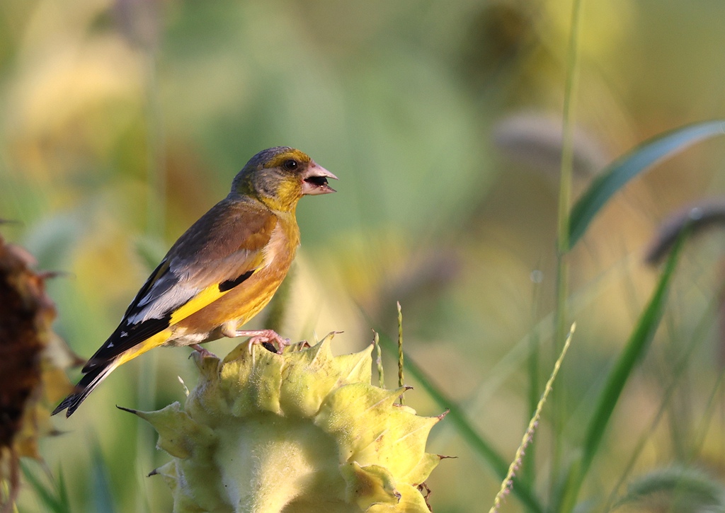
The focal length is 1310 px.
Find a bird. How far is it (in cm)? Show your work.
Position in the image: (215, 268)
Opposite edges: (69, 416), (315, 163)
Apparent size = √((315 − 69)² + (416 − 163)²) = 353 px
Physical size ≈ 12.3 cm
Distance = focal length × physical size ÷ apparent size = 1310 × 12.3 ÷ 353 = 45.6 cm
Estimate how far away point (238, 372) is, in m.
0.368
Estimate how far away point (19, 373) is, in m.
0.325
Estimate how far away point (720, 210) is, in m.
0.547
